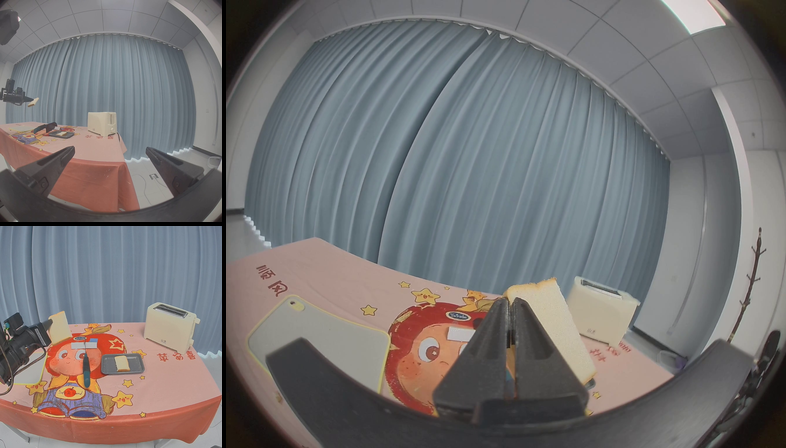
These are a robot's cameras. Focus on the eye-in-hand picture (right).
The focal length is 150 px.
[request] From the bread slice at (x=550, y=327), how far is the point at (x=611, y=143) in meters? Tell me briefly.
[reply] Best guess: 1.799m.
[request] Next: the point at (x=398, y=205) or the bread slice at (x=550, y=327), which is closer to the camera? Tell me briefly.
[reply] Closer: the bread slice at (x=550, y=327)
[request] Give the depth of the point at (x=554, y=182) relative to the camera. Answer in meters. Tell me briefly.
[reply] Somewhere near 1.094m.
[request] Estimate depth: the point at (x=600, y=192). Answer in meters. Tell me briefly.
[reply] Somewhere near 1.231m.
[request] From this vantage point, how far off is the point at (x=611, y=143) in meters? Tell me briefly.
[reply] It's about 1.237m away.
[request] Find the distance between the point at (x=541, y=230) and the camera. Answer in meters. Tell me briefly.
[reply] It's 1.096m away.
